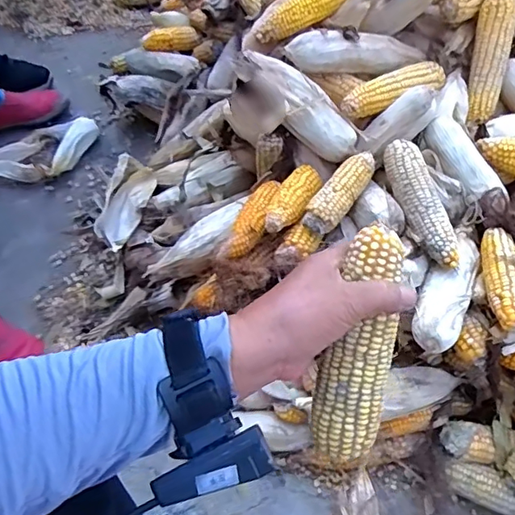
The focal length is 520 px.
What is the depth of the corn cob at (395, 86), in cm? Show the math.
Edges: (340, 110), (443, 69)
Actual size ≈ 15.5 cm
Apparent size = √((443 - 340)² + (110 - 69)²) = 111 px
Depth = focal length × actual size / apparent size = 520 × 15.5 / 111 = 72.6 cm
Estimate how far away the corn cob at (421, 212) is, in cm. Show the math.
Edges: (393, 140), (451, 268)
Actual size ≈ 17.6 cm
Apparent size = √((451 - 393)² + (268 - 140)²) = 141 px
Depth = focal length × actual size / apparent size = 520 × 17.6 / 141 = 64.9 cm
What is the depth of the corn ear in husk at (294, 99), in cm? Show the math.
Edges: (232, 95), (356, 146)
Actual size ≈ 18.2 cm
Apparent size = √((356 - 232)² + (146 - 95)²) = 134 px
Depth = focal length × actual size / apparent size = 520 × 18.2 / 134 = 70.6 cm
